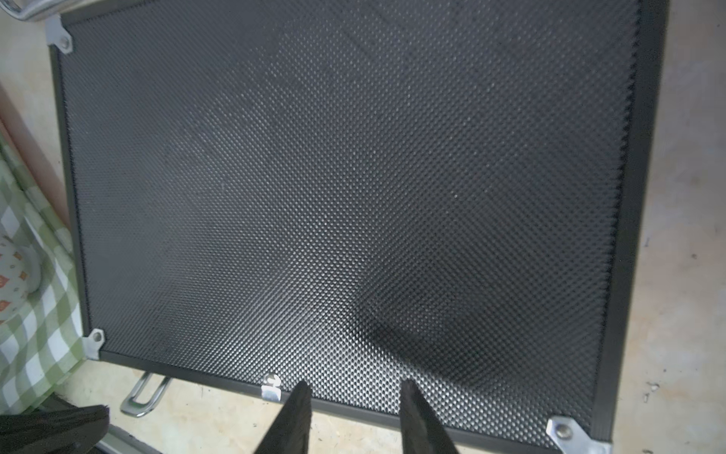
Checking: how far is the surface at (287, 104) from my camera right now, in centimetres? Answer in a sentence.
The distance from the camera to the surface at (287, 104) is 12.2 centimetres.
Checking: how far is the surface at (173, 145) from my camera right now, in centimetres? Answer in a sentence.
The distance from the camera to the surface at (173, 145) is 14.0 centimetres.
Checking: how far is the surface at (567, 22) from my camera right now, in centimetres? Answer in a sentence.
The distance from the camera to the surface at (567, 22) is 9.0 centimetres.
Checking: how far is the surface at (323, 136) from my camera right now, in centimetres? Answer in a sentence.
The distance from the camera to the surface at (323, 136) is 11.8 centimetres.
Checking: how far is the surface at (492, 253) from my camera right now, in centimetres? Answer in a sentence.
The distance from the camera to the surface at (492, 253) is 10.7 centimetres.
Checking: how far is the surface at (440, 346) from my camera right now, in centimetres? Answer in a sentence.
The distance from the camera to the surface at (440, 346) is 11.7 centimetres.
